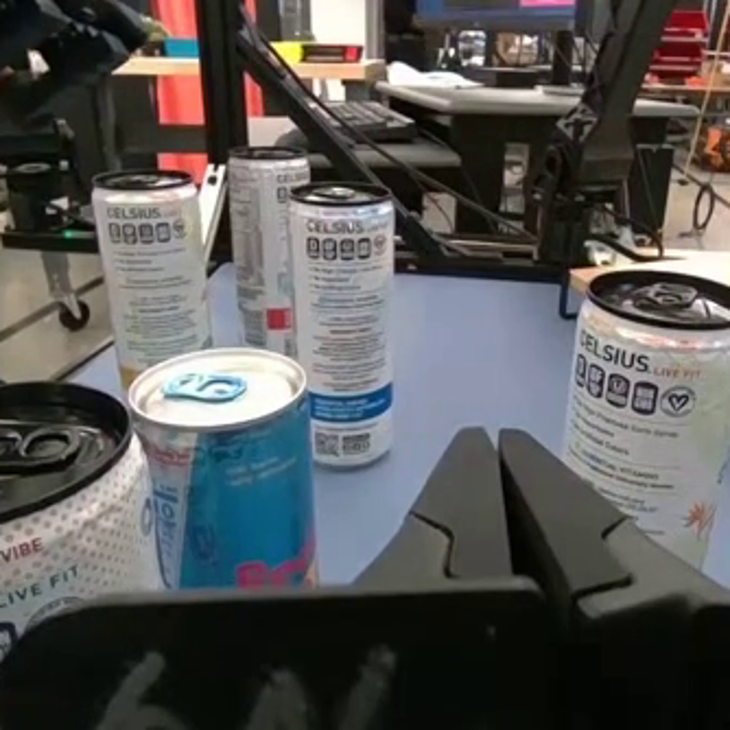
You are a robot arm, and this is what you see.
1. Suppose the neighbour can @ column 342, row 217 and the white can @ column 147, row 197 swapped positions. From the camera's view, which side of the white can @ column 147, row 197 would the neighbour can @ column 342, row 217 sit on, left or right?
left
2. Compared with panning left, does panning the camera right carry less or more chance of the white can @ column 147, row 197 blocking the middle of the view?
less
